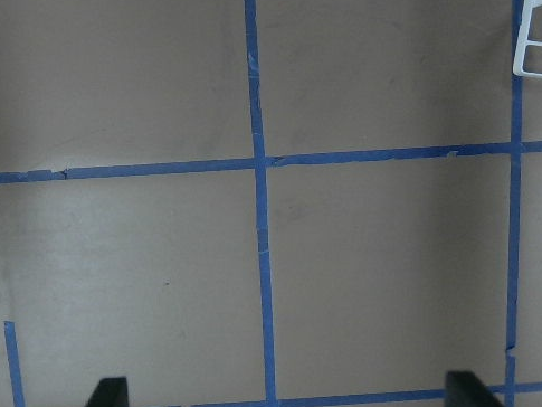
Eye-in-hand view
how far the point at x=379, y=103 from the point at x=210, y=390
[centimetres] Roughly is fine. It comes to 32 cm.
Tell me how far it is between the point at x=11, y=391 and the point at x=28, y=382. [centimetres] Roughly is fine. They're about 2 cm apart.
How much distance separates the camera from the point at x=162, y=347 (centimetres)? Roughly is fine. It's roughly 50 cm from the lens.
Calculate the distance from the point at x=378, y=384 to the point at x=162, y=347. [centimetres] Roughly is fine. Estimated: 21 cm.
From the camera, how far is the point at x=249, y=10 (centimetres)? Roughly is fine. 46 cm, roughly.
quick q: the point at x=378, y=384 under 100 cm from the cam? Write 1 for yes and 0 for no. 1
Find the distance between the point at x=379, y=103 and the camera. [centimetres] Roughly is fine. Looks like 48 cm.
